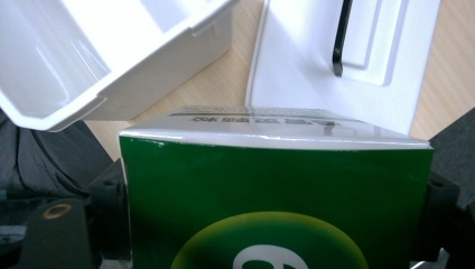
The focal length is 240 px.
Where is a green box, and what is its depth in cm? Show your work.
Position in the image: (269, 187)
Edge pixels: (128, 187), (425, 187)
Apparent size = 425 − 128 = 297 px
Actual size ≈ 6.7 cm
Depth = focal length × actual size ÷ apparent size = 240 × 6.7 ÷ 297 = 5.4 cm
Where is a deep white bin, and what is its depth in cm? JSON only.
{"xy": [98, 55], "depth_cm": 27.9}
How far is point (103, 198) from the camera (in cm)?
6.4
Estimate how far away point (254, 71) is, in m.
0.26
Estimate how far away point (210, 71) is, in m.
0.28
